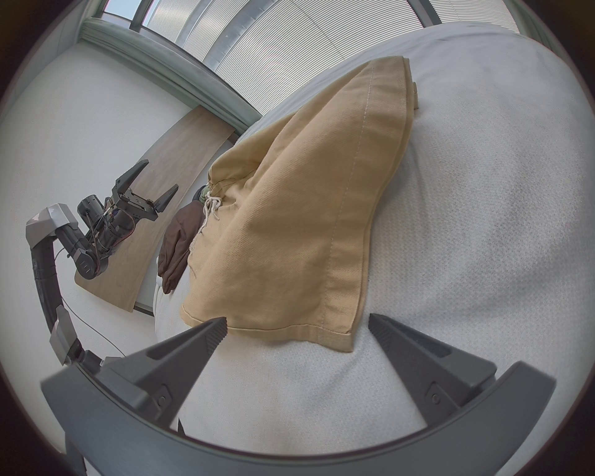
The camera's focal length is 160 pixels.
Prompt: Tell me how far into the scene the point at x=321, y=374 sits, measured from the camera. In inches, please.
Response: The camera is 3 inches from the point at x=321, y=374.

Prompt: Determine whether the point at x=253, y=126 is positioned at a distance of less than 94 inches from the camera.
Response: yes

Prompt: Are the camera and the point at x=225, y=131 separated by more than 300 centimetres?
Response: no

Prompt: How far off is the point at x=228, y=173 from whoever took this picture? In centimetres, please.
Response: Looks like 26 centimetres.

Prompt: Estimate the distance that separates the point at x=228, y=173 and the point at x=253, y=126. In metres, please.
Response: Straight line: 1.05 metres.

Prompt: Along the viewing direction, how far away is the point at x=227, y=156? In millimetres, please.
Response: Close to 240 millimetres.

